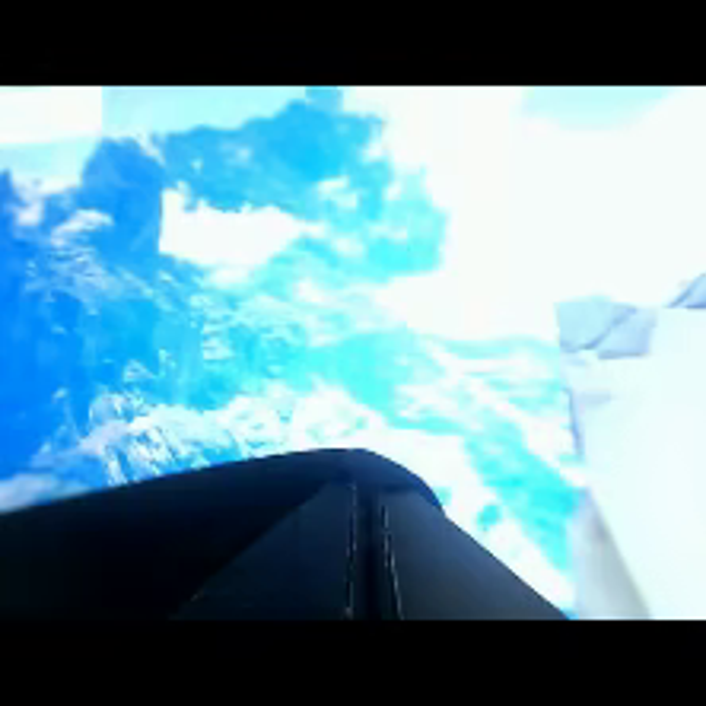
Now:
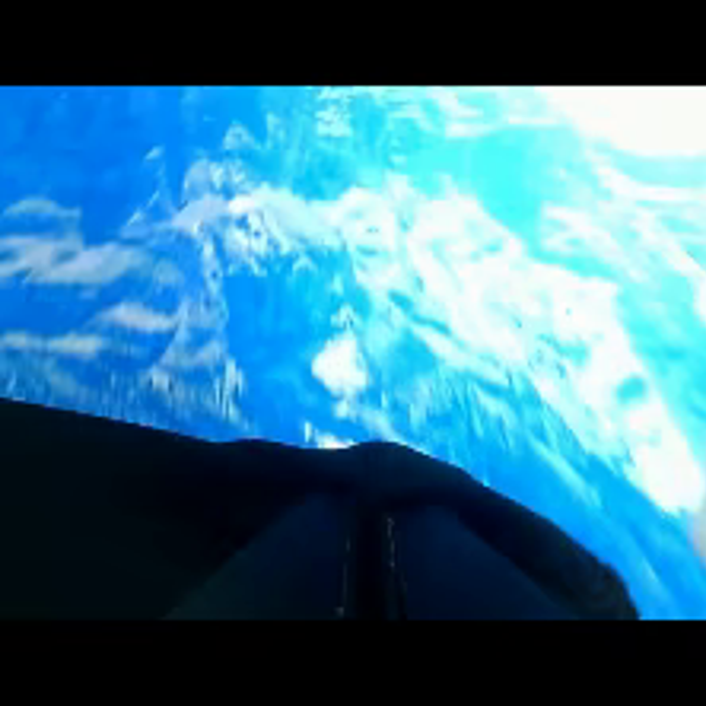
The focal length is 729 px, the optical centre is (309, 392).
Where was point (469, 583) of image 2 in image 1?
on the gripper
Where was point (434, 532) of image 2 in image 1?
on the gripper
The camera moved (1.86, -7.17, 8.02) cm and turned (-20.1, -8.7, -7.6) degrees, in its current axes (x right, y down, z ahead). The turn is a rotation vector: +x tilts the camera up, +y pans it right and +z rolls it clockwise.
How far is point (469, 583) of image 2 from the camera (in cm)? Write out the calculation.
In image 1: it moves with the camera, so can't triangulate
Depth by eye ~ 11.3 cm
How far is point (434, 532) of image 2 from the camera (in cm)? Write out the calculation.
In image 1: it moves with the camera, so can't triangulate
Depth by eye ~ 13.4 cm
